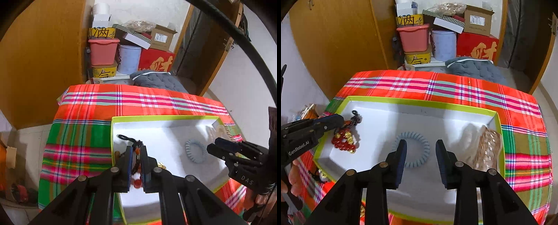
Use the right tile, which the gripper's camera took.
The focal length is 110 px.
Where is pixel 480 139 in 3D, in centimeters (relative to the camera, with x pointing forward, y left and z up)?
(10.6, -6.6, -2.9)

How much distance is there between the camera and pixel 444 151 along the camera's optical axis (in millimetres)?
93

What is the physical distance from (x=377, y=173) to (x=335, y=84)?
976 millimetres

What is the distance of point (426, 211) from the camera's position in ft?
0.33

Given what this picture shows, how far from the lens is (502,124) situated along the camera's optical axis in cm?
16.1

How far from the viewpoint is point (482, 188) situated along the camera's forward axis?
5.9 centimetres

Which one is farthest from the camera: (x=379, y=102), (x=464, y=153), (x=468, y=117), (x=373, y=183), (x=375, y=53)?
(x=375, y=53)

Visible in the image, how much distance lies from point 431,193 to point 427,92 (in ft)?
0.59

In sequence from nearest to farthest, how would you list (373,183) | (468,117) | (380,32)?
(373,183) < (468,117) < (380,32)

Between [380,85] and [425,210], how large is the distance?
0.27 metres

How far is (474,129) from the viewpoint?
16.2 centimetres

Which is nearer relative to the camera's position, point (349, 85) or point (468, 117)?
point (468, 117)

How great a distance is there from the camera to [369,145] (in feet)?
0.53

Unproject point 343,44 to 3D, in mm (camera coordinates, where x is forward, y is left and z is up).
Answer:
(455, 449, 405)

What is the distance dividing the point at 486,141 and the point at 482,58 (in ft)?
3.35

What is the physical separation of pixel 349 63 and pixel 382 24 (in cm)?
31.8

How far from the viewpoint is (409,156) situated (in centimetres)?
14.7

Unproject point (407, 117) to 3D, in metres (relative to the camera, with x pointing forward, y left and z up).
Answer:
(0.186, 0.021, -0.009)

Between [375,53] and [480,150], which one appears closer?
[480,150]

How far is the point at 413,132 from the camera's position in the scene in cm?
16.3

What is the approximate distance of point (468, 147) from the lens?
0.479 ft

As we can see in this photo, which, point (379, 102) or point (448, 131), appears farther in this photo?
point (379, 102)

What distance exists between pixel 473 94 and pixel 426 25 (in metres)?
0.69
